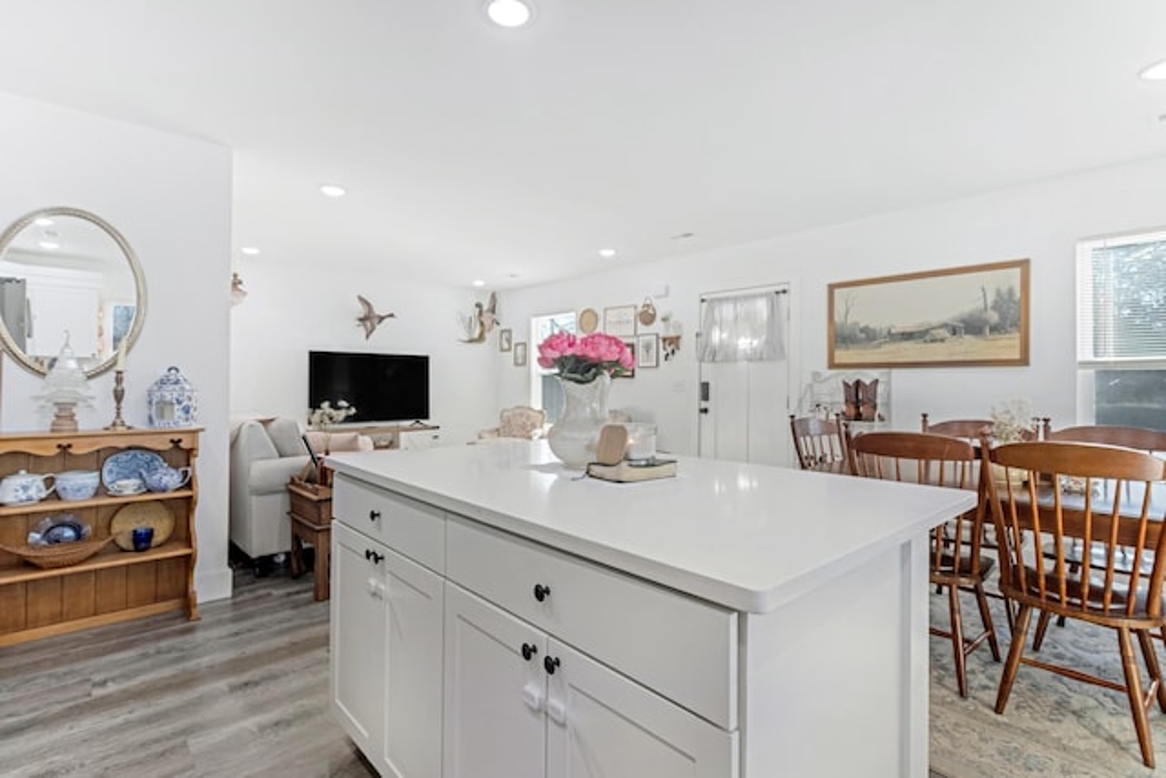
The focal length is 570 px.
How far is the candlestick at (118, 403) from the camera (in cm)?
277.9
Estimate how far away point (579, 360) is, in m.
1.640
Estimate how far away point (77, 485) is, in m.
2.633
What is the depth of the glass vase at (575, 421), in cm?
164.4
